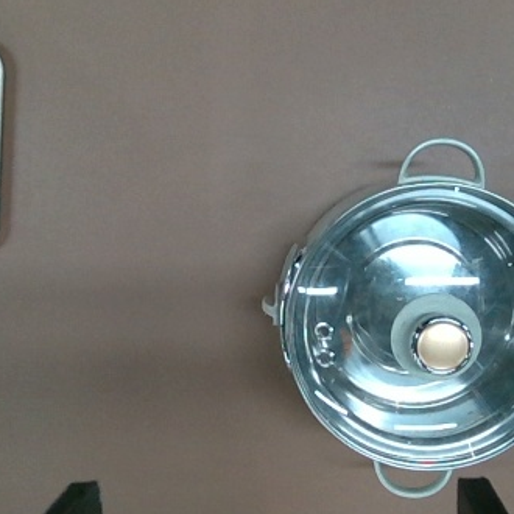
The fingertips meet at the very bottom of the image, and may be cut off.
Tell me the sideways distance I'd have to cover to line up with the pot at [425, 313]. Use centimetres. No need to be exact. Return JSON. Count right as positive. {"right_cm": 9}
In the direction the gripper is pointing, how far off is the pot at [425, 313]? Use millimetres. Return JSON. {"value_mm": 291}
